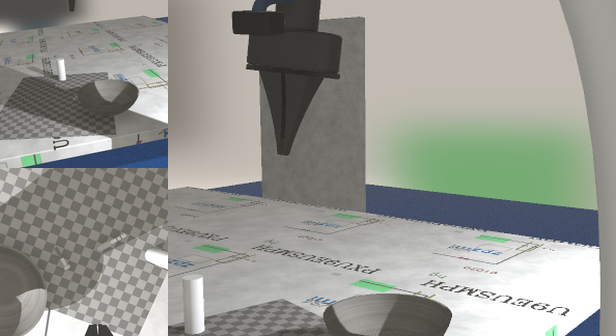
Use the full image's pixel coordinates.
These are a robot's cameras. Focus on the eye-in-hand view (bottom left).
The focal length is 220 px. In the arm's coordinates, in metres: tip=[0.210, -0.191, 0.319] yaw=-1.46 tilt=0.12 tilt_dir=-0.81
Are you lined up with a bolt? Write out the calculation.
Bolt: at (62, 259)
Spot straight below the gripper: (74, 264)
Error right in the picture ≈ -0.021 m
Error up in the picture ≈ 0.010 m
Picture right, in the arm's axes = (cos(yaw), sin(yaw)) = (cos(-1.46), sin(-1.46)) = (0.111, -0.994)
Picture up, in the arm's axes = (-sin(yaw), cos(yaw)) = (0.994, 0.111)
Move = error right * picture right + error up * picture up = -0.021 * (0.111, -0.994) + 0.010 * (0.994, 0.111) = (0.008, 0.022) m
New position = tip + move = (0.210, -0.191) + (0.008, 0.022) = (0.218, -0.169) m
Distance to move = sqrt(0.008^2 + 0.022^2) = 0.023 m
Lined up (within 0.02 m)? 0.023 >= 0.02, so no
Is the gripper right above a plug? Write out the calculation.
Plug: at (110, 243)
Spot straight below the gripper: (74, 264)
Error right in the picture ≈ 0.057 m
Error up in the picture ≈ 0.038 m
Picture right, in the arm's axes = (cos(yaw), sin(yaw)) = (cos(-1.46), sin(-1.46)) = (0.111, -0.994)
Picture up, in the arm's axes = (-sin(yaw), cos(yaw)) = (0.994, 0.111)
Move = error right * picture right + error up * picture up = 0.057 * (0.111, -0.994) + 0.038 * (0.994, 0.111) = (0.044, -0.052) m
New position = tip + move = (0.210, -0.191) + (0.044, -0.052) = (0.254, -0.243) m
Distance to move = sqrt(0.044^2 + (-0.052)^2) = 0.068 m
Lined up (within 0.02 m)? 0.068 >= 0.02, so no
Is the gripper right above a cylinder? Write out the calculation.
Cylinder: at (163, 259)
Spot straight below the gripper: (74, 264)
Error right in the picture ≈ 0.122 m
Error up in the picture ≈ 0.020 m
Picture right, in the arm's axes = (cos(yaw), sin(yaw)) = (cos(-1.46), sin(-1.46)) = (0.111, -0.994)
Picture up, in the arm's axes = (-sin(yaw), cos(yaw)) = (0.994, 0.111)
Move = error right * picture right + error up * picture up = 0.122 * (0.111, -0.994) + 0.020 * (0.994, 0.111) = (0.033, -0.119) m
New position = tip + move = (0.210, -0.191) + (0.033, -0.119) = (0.243, -0.310) m
Distance to move = sqrt(0.033^2 + (-0.119)^2) = 0.123 m
Lined up (within 0.02 m)? 0.123 >= 0.02, so no
